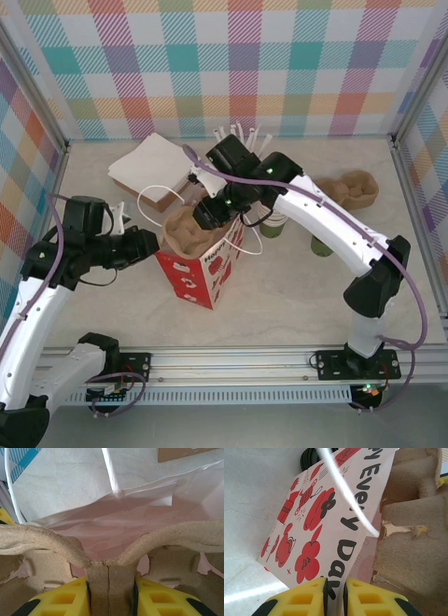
Input: Looking at the wrist feed, should the fingers be moved up or down to point at the red-and-white paper bag near 318,517?
Output: up
Input: Estimate how much forward motion is left before the fingertips draw even with the red-and-white paper bag near 318,517. Roughly is fine.
Output: 7 centimetres
Input: Which way must you shift to be aligned with the red-and-white paper bag near 318,517: left or right?
Output: left
